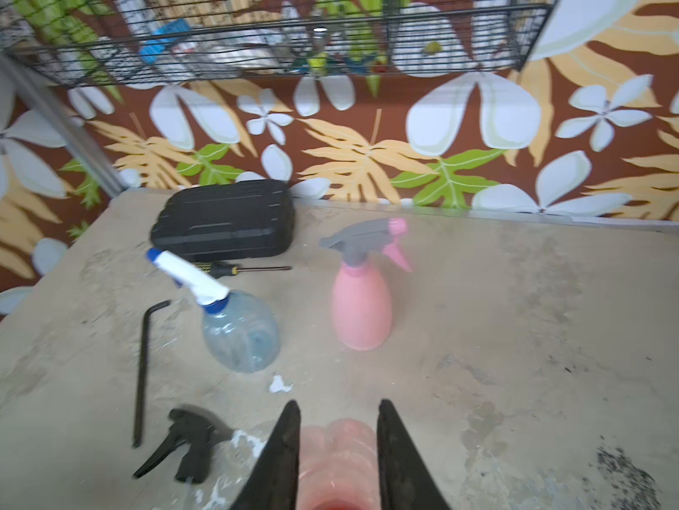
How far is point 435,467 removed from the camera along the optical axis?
316 mm

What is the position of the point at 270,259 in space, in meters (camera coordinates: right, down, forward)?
(-0.124, 0.008, 0.516)

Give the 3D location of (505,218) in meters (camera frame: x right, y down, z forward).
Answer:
(0.291, -0.059, 0.506)

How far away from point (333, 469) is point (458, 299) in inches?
10.88

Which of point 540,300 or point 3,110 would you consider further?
point 3,110

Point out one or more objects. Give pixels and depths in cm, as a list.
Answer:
- hex key [141, 375]: 41.9 cm
- black nozzle [195, 448]: 33.8 cm
- worktop [503, 331]: 39.1 cm

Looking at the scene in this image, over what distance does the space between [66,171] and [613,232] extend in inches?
42.77

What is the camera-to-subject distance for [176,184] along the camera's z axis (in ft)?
2.323

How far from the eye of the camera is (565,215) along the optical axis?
0.508 meters

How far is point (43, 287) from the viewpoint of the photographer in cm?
55.3

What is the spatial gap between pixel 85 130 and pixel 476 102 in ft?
2.658

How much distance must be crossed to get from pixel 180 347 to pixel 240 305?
18.2 centimetres

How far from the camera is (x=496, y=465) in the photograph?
1.018 feet

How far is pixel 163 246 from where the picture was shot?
492 mm

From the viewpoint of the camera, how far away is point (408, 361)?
384mm

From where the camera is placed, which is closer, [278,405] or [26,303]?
[278,405]

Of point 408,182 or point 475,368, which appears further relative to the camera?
point 408,182

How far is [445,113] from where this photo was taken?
0.434 m
